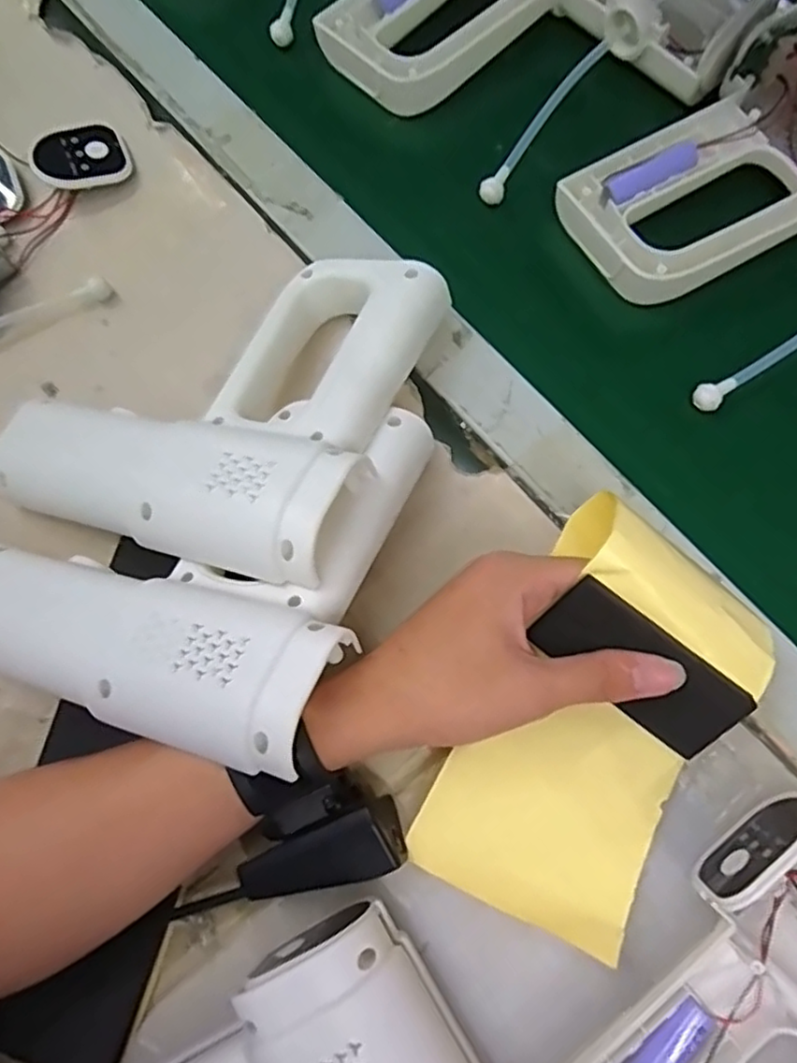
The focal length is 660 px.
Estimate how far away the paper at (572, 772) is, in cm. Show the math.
Endpoints: (689, 561), (505, 914)
Real span ≈ 17.6 cm
Span in the image = √((689 - 505)² + (914 - 561)²) = 398 px
Depth = focal length · real span / span in the image = 660 · 17.6 / 398 = 29.2 cm
